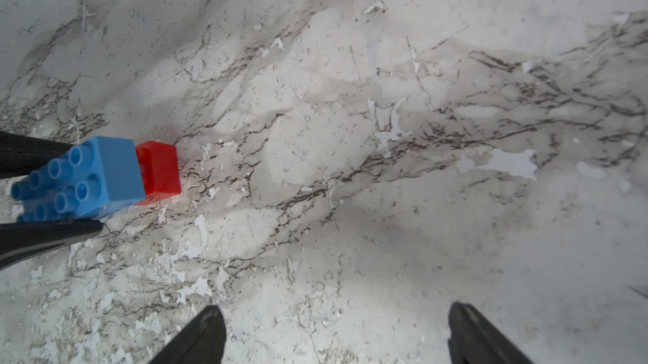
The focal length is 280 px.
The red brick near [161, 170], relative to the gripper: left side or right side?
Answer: The answer is left.
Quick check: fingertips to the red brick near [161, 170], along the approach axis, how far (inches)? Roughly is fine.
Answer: About 4 inches along the axis.
